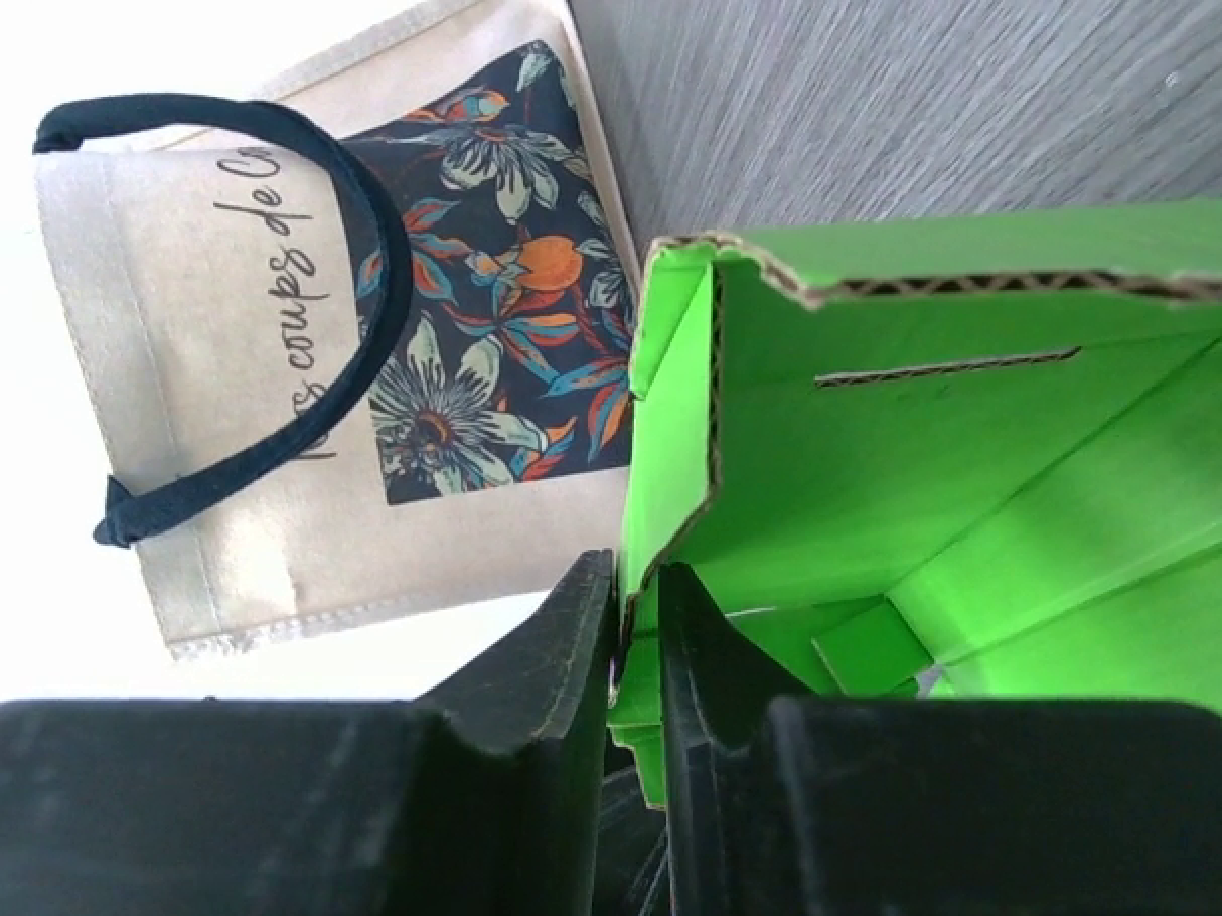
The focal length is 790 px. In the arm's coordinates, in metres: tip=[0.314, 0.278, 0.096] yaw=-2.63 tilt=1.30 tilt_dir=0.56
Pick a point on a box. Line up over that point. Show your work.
Box: at (973, 451)
Where the gripper would land: (779, 543)
Offset right in the picture ~ 0.009 m
Offset up in the picture ~ 0.030 m
Picture right, in the arm's axes = (cos(yaw), sin(yaw)) = (cos(-2.63), sin(-2.63)) = (-0.872, -0.490)
Picture up, in the arm's axes = (-sin(yaw), cos(yaw)) = (0.490, -0.872)
Move = offset right * picture right + offset up * picture up = 0.009 * (-0.872, -0.490) + 0.030 * (0.490, -0.872) = (0.007, -0.031) m
Goal = tip + move = (0.314, 0.278) + (0.007, -0.031) = (0.321, 0.247) m
Distance to move = sqrt(0.007**2 + (-0.031)**2) = 0.032 m
Lined up already (within 0.02 m)? 0.032 >= 0.02, so no
